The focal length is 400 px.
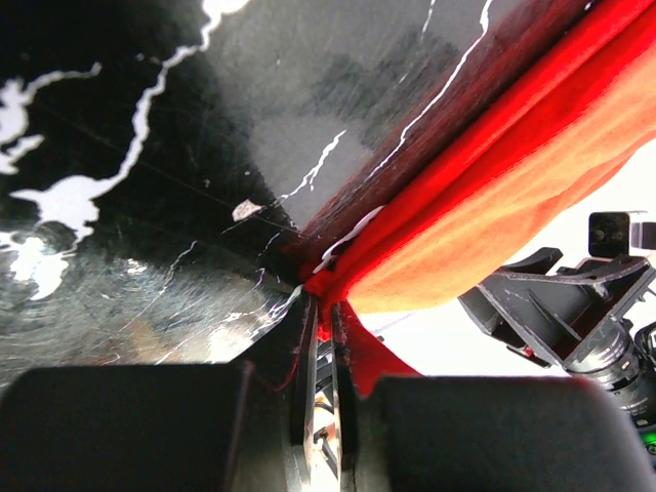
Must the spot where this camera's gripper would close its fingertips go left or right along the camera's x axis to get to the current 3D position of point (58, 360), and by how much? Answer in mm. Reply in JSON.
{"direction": "left", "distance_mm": 53}

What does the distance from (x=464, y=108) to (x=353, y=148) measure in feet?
0.115

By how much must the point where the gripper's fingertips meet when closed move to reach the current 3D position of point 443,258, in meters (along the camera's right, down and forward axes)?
(0.051, -0.015, 0.023)

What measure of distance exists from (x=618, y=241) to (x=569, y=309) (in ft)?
0.341

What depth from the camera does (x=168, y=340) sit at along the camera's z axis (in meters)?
0.108

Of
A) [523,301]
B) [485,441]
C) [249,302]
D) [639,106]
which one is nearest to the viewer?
[485,441]

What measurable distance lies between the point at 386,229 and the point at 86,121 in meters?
0.091

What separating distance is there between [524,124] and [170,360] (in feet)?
0.401

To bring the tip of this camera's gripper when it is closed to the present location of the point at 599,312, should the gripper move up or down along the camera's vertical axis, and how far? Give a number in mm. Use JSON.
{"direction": "down", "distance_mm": 25}

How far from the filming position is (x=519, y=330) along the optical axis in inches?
11.11

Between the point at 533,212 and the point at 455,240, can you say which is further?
the point at 533,212

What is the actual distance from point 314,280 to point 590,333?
242 millimetres

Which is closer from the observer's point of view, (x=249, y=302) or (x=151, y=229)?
(x=151, y=229)

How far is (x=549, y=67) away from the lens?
0.313ft

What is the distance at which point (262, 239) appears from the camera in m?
0.091

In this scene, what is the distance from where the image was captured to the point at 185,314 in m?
0.100

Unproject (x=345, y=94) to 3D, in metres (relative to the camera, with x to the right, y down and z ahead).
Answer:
(0.003, -0.025, 0.065)

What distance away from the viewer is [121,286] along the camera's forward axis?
7.2 cm

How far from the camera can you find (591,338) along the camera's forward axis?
28.2cm

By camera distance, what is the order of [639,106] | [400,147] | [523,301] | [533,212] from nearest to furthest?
[400,147]
[639,106]
[533,212]
[523,301]

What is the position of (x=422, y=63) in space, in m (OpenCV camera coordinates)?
(0.016, -0.033, 0.070)

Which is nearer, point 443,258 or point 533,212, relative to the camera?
point 443,258

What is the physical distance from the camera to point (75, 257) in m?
0.059

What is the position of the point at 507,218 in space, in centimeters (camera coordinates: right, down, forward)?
(8.4, -1.5, 18.7)

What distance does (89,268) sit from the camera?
63mm

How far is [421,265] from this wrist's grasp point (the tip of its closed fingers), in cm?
4.5

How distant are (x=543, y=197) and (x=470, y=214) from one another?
0.073m
